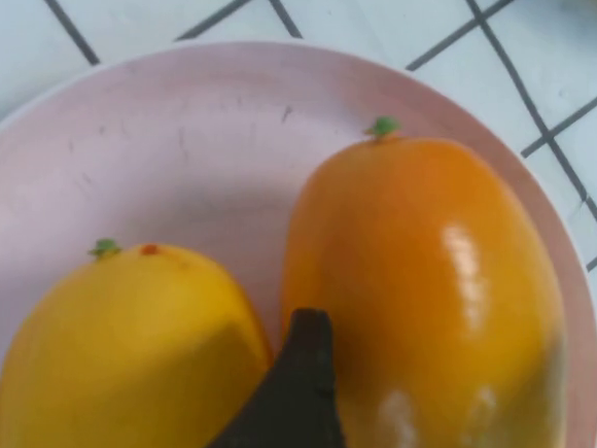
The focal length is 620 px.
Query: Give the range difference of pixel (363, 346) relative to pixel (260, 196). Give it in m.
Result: -0.062
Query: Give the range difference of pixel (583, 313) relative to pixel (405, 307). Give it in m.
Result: 0.082
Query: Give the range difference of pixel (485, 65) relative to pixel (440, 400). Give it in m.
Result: 0.079
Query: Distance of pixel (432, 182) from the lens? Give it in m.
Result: 0.116
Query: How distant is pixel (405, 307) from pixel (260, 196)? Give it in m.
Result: 0.074
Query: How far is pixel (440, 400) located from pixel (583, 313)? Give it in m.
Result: 0.106
